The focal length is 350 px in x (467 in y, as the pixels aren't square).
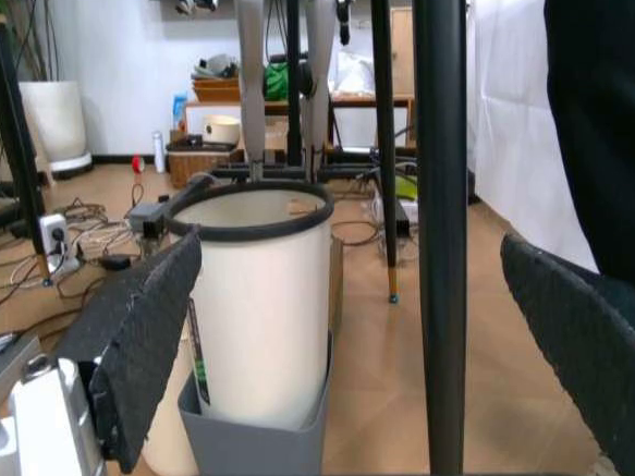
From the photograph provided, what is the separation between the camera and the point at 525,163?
4.548 ft

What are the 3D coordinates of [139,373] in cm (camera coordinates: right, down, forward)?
(-4.2, 2.4, 8.2)

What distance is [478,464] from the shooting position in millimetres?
680

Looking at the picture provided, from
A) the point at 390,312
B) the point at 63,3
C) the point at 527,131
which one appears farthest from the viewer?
the point at 63,3

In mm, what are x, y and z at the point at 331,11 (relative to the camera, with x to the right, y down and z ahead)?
(47, -556, 1145)

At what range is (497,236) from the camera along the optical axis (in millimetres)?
1542

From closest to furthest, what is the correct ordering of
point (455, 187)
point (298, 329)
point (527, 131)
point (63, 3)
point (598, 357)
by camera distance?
point (598, 357) < point (455, 187) < point (298, 329) < point (527, 131) < point (63, 3)

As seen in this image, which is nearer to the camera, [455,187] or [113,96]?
[455,187]

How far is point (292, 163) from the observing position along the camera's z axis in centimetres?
200.9

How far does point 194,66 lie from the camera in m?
2.60

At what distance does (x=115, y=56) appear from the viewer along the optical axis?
2.65 metres

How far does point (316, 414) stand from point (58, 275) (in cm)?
125.9

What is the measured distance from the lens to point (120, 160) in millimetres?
2869

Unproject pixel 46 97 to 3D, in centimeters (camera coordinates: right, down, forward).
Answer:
(-181.0, -70.3, 230.2)

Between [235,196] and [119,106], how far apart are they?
2.70 meters

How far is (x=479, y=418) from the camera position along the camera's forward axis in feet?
2.52

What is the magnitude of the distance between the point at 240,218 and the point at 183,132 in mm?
2200

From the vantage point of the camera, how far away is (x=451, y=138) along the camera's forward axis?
1.051 feet

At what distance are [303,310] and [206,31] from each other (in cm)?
254.4

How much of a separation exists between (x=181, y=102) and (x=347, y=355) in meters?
2.19

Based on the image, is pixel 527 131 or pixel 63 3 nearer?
pixel 527 131

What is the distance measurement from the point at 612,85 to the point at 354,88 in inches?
85.46

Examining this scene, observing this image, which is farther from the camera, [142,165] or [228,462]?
[142,165]
